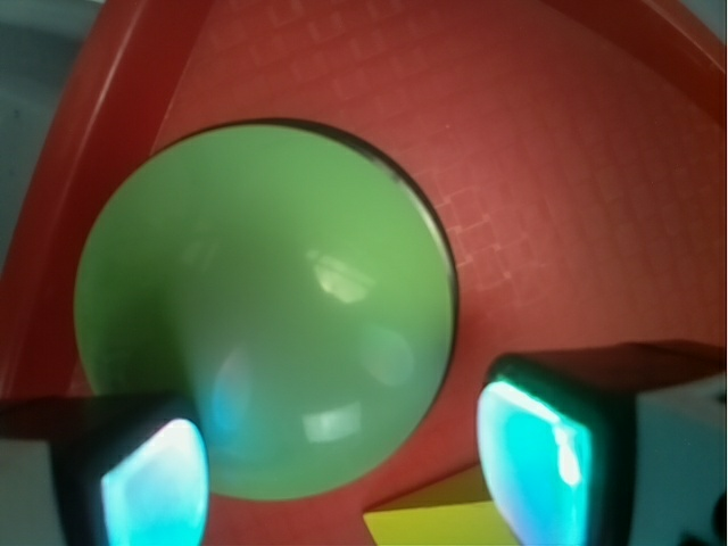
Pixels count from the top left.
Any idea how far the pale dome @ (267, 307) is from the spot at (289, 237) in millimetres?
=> Approximately 13 mm.
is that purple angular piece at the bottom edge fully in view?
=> no, and it's yellow, not purple
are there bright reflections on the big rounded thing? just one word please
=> yes
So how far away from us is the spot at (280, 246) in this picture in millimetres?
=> Approximately 63 mm.
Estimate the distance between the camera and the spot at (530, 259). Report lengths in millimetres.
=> Approximately 98 mm.
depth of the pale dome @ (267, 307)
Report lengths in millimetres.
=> Approximately 64 mm.
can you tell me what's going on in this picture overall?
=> a rounded green object with a dark rim is sitting on a red textured surface with raised edges, like a tray or basket. two gripper fingers with glowing bluish pads reach in from the lower corners, and part of an angular piece shows at the bottom.
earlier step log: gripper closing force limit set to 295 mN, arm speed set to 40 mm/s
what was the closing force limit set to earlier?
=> the closing force limit was set to 295 mN.
